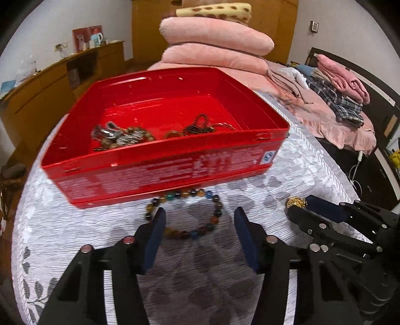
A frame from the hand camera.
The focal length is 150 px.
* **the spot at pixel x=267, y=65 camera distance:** 0.712 m
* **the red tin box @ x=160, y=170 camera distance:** 0.120 m
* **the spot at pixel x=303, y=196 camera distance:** 0.158 m
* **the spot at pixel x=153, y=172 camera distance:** 0.119 m
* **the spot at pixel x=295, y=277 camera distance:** 0.098 m
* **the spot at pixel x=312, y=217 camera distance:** 0.107 m
